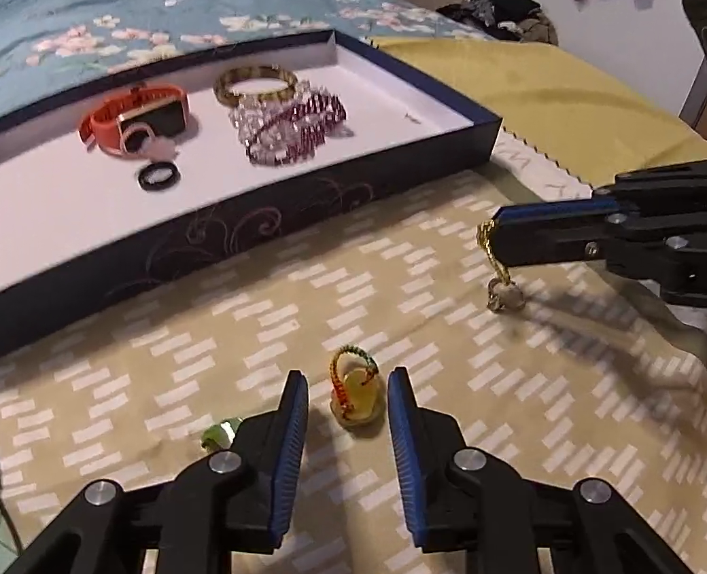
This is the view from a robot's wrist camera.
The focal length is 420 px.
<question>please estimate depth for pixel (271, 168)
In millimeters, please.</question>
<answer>It's 216 millimeters away.</answer>
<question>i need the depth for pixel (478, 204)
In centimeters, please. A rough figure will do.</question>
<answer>About 22 centimeters from the camera.</answer>
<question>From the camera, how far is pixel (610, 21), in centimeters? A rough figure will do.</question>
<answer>115 centimeters, roughly.</answer>
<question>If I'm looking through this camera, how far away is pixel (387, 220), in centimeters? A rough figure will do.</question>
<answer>About 20 centimeters.</answer>
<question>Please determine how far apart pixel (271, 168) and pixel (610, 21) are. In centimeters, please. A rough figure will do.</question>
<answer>Close to 171 centimeters.</answer>
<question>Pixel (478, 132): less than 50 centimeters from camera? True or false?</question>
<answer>true</answer>
